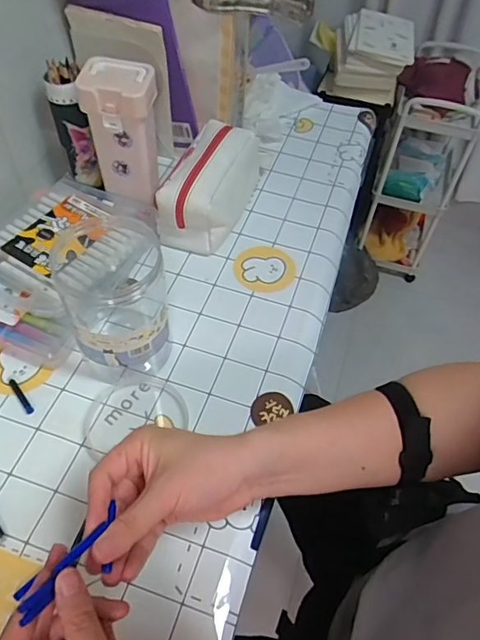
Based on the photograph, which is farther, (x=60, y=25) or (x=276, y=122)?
(x=276, y=122)

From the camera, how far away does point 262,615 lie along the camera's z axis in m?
1.06

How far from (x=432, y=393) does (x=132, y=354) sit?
28.3 cm

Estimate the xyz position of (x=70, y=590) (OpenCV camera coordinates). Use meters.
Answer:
(-0.107, 0.171, 0.311)

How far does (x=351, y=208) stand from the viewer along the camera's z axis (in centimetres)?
76.5

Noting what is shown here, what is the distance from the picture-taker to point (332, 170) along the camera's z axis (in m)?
0.80

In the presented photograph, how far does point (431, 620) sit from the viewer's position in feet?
1.18

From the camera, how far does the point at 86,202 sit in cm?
63.6

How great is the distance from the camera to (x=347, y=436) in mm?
407

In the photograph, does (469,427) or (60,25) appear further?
(60,25)

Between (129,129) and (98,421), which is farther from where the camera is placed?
(129,129)

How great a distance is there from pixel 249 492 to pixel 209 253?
1.161 ft

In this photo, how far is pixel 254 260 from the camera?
0.66m

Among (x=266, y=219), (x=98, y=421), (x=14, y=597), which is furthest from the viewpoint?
(x=266, y=219)

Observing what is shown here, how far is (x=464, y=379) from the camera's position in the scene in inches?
17.18

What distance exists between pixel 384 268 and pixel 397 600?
1424mm

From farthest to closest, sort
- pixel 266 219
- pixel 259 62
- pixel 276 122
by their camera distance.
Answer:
pixel 259 62 → pixel 276 122 → pixel 266 219

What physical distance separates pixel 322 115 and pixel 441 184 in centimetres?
87.7

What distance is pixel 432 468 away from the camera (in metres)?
0.42

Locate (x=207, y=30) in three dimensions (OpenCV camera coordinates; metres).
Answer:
(-0.042, -0.368, 0.647)

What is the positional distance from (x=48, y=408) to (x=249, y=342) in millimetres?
230

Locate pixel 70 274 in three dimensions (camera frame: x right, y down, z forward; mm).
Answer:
(-191, -51, 566)

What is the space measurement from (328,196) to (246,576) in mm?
544
